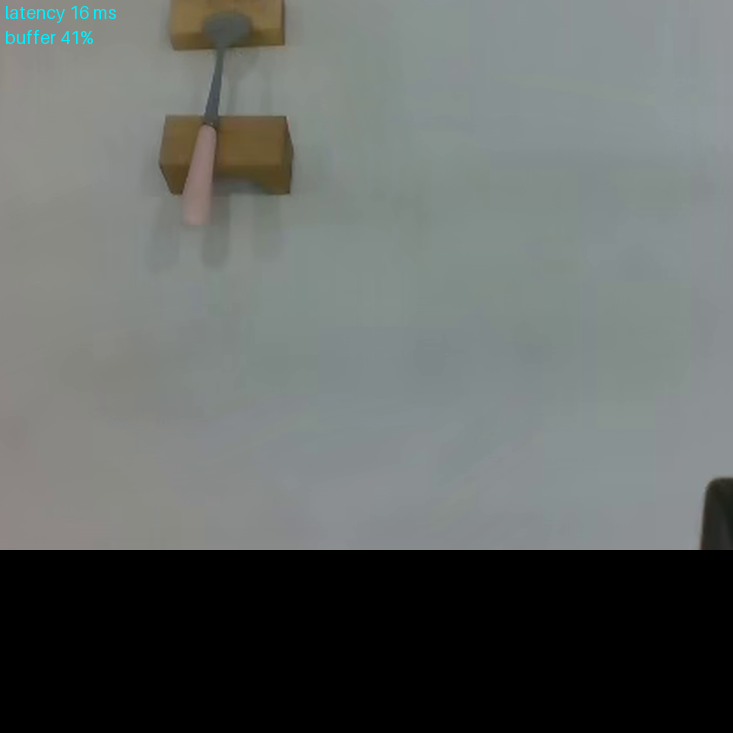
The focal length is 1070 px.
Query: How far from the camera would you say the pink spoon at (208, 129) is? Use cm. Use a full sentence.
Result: From the viewpoint of this photo, the pink spoon at (208, 129) is 53.1 cm away.
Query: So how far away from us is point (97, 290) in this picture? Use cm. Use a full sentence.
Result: The distance from the camera to point (97, 290) is 53.1 cm.
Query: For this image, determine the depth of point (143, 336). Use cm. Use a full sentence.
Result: The camera sees point (143, 336) at a depth of 51.8 cm.
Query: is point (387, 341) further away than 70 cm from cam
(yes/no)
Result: No.
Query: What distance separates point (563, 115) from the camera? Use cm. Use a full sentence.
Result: Point (563, 115) lies at roughly 57.2 cm from the camera.
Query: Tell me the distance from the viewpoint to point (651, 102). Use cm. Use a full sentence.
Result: The distance from the camera to point (651, 102) comes out to 57.4 cm.
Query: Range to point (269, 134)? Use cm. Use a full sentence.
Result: Measured from the camera, point (269, 134) is 53.5 cm away.
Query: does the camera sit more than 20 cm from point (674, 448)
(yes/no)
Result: Yes.
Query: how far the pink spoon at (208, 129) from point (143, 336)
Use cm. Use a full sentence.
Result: The straight-line distance between the pink spoon at (208, 129) and point (143, 336) is 10.6 cm.
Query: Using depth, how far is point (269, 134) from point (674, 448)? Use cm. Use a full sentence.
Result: The real-world distance between point (269, 134) and point (674, 448) is approximately 24.6 cm.
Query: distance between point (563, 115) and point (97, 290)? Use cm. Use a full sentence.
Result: Going straight from point (563, 115) to point (97, 290) covers 25.8 cm.
